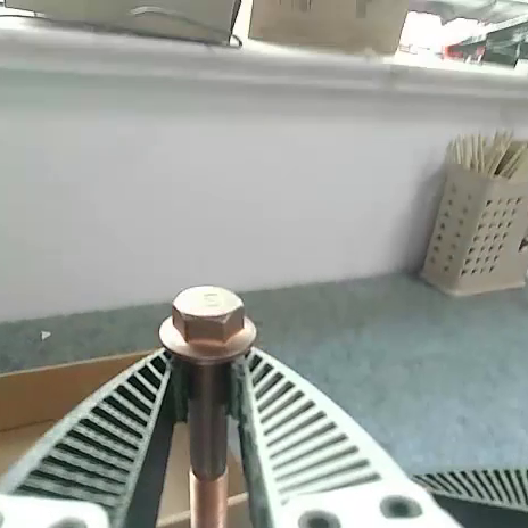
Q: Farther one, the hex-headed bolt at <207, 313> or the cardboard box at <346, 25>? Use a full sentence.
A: Given the hex-headed bolt at <207, 313> and the cardboard box at <346, 25>, the farther one from the lens is the cardboard box.
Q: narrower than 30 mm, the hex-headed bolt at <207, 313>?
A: Yes.
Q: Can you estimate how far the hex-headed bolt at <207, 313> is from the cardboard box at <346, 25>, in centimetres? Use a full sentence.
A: Between the cardboard box at <346, 25> and the hex-headed bolt at <207, 313>, the distance is 46.5 cm.
